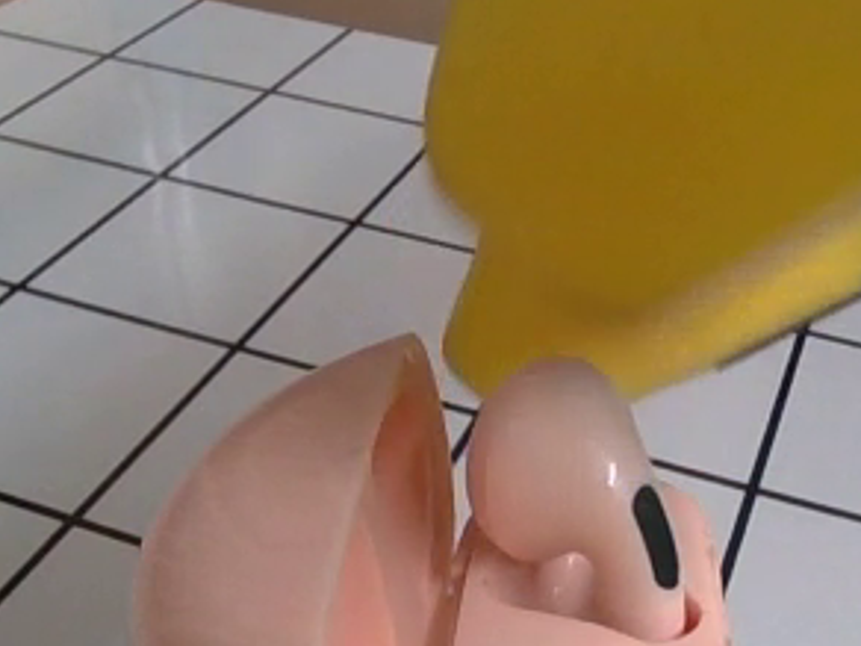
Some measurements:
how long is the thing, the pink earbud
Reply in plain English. I'd guess 1.9 cm.
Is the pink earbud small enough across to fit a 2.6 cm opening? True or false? True
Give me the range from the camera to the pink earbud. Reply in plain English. 8.1 cm or so.
